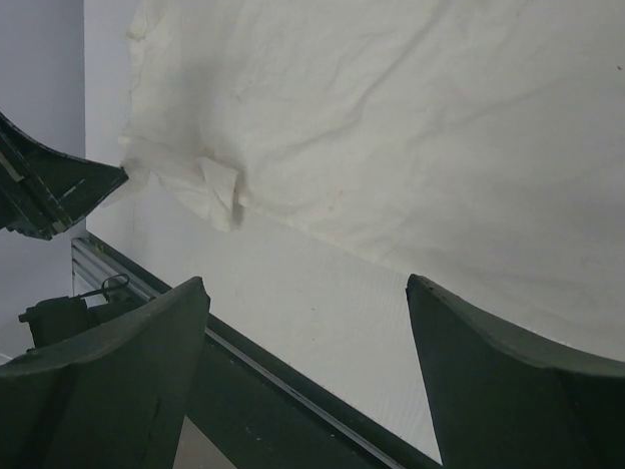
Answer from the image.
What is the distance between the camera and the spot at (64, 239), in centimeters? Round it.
Approx. 80 centimeters.
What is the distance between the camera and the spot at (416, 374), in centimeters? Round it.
Approx. 29 centimeters.
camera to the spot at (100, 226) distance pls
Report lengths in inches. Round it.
Approx. 27 inches.
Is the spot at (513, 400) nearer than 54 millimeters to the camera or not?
No.
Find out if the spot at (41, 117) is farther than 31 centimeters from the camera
Yes.
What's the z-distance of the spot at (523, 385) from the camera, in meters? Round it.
Approx. 0.07 meters.
